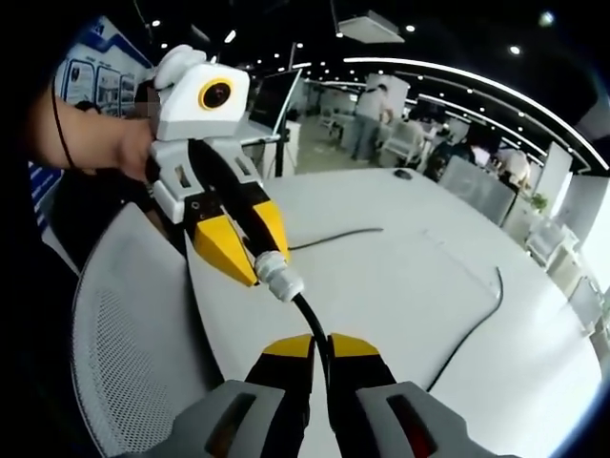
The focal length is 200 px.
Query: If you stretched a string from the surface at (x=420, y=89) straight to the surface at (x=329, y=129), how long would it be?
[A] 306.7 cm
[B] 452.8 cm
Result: [A]
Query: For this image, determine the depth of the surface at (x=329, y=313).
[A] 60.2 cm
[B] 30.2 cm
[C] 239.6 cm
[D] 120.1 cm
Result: [B]
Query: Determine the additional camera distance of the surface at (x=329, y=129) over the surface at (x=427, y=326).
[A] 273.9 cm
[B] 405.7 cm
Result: [B]
